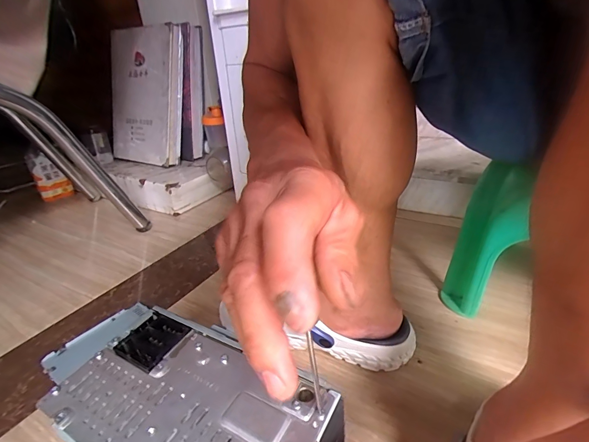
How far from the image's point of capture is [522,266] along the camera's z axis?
21.72 inches

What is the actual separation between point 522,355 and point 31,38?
94.4cm

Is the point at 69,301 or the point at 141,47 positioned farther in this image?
the point at 141,47

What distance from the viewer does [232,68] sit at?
2.580ft

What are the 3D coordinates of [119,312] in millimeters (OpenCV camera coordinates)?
(-300, 156, 572)

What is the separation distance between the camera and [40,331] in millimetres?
539

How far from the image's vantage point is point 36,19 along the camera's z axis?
64.5 centimetres

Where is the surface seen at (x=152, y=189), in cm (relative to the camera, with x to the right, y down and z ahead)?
(-38.7, -8.7, 91.7)

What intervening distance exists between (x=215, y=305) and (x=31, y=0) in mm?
696

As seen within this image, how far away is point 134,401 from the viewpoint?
0.719 feet

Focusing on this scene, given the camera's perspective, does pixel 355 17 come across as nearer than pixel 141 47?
Yes

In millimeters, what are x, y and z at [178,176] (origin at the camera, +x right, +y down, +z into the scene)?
(-346, -133, 997)

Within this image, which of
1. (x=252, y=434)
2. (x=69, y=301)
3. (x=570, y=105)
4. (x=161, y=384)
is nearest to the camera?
(x=570, y=105)

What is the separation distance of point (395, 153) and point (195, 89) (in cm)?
91.9

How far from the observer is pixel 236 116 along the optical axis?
840 millimetres

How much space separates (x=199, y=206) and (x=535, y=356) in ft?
2.820

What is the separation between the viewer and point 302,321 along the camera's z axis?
0.118 meters

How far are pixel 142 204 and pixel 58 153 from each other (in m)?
0.302

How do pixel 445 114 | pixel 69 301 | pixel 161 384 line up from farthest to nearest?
pixel 69 301
pixel 445 114
pixel 161 384

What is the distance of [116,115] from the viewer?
1113 mm

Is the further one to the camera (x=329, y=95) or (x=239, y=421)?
(x=329, y=95)

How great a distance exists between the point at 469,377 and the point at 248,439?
0.358m

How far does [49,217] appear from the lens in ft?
3.065
